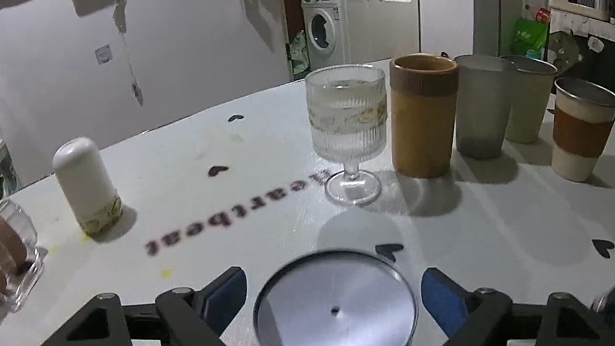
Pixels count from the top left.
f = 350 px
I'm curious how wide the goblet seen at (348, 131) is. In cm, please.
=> roughly 6.6 cm
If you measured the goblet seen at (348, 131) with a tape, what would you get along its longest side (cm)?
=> roughly 13.6 cm
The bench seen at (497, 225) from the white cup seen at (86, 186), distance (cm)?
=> roughly 42.5 cm
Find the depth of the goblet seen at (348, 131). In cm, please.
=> roughly 28.9 cm
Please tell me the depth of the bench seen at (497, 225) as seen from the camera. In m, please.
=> roughly 0.294 m
